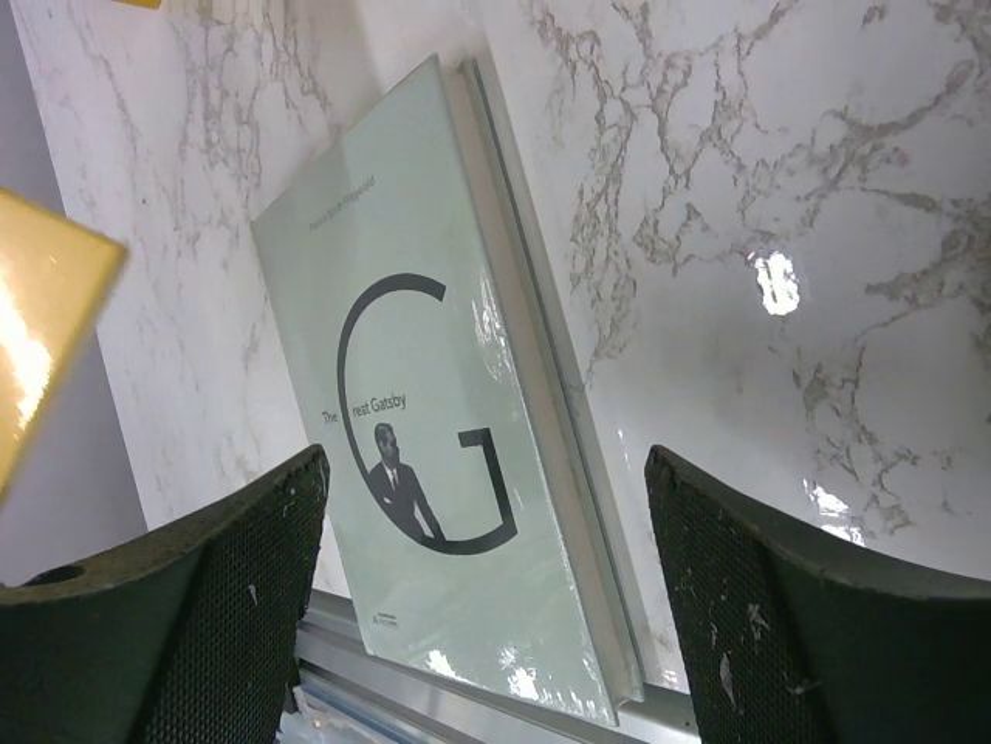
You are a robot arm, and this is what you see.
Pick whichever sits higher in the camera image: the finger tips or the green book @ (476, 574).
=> The finger tips.
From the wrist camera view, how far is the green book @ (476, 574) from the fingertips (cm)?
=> About 9 cm.
